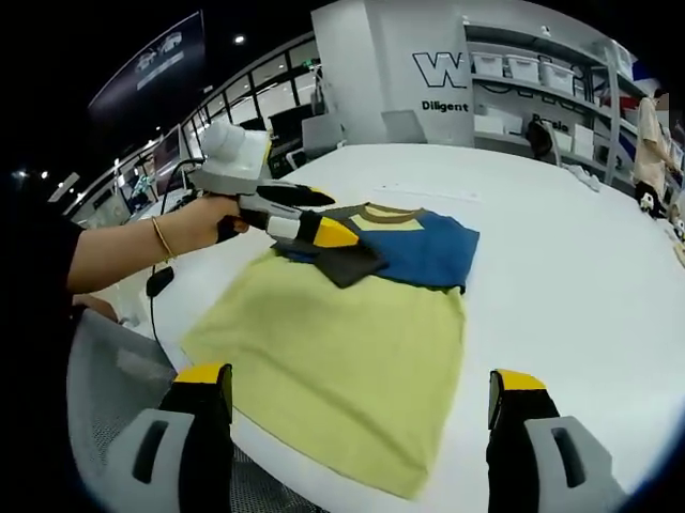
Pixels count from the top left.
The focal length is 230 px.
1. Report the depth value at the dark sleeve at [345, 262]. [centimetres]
~33.9 cm
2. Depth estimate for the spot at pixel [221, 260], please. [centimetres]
~42.8 cm
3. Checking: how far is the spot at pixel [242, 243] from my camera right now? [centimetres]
~46.4 cm
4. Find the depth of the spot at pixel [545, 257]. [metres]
~0.274 m
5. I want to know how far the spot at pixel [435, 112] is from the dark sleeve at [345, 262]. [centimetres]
~256.8 cm
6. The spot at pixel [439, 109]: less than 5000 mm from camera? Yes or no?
yes
